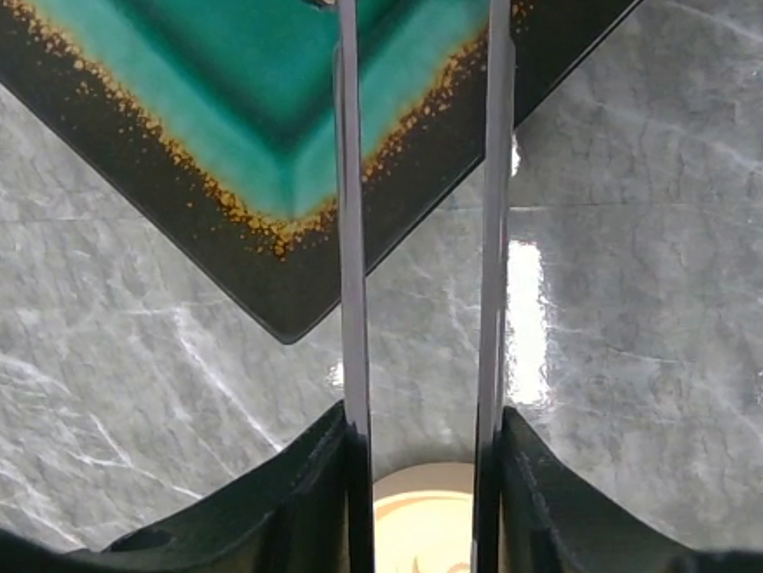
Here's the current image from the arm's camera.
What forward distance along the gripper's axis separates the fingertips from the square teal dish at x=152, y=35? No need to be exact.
0.12m.
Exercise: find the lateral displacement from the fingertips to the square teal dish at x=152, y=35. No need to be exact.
0.09m left.
